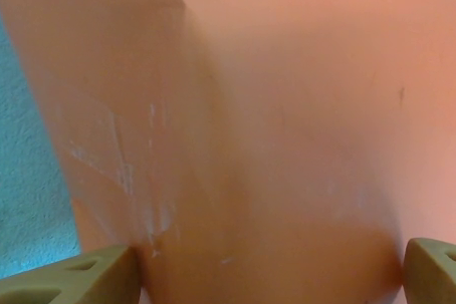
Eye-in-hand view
What's the horizontal offset of the paper at column 277, row 127 from the tool tip in this view?
Answer:
Right by 0.2 centimetres.
Determine the axial distance between the fingertips and the paper at column 277, row 127.
Answer:
Approx. 0.6 centimetres.
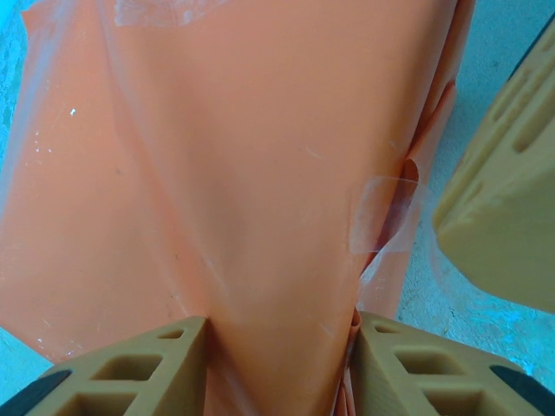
What's the horizontal offset of the sheet at column 244, row 156 from the tool tip in this view?
Answer:
Left by 0.9 centimetres.
Determine the axial distance between the fingertips and the sheet at column 244, row 156.
Answer:
Approx. 1.5 centimetres.
